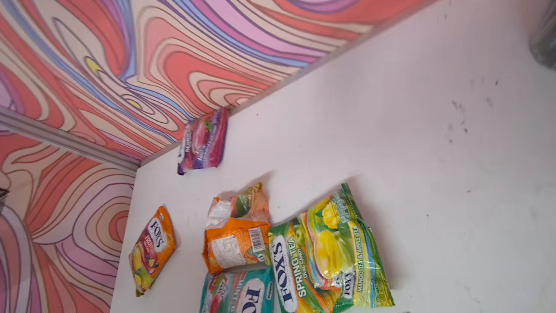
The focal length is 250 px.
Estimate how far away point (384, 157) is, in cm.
32.1
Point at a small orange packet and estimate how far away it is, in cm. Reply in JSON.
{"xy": [239, 215], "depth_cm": 38.9}
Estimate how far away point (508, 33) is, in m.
0.275
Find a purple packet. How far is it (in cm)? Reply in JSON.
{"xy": [204, 137], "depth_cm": 54.5}
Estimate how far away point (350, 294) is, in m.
0.273
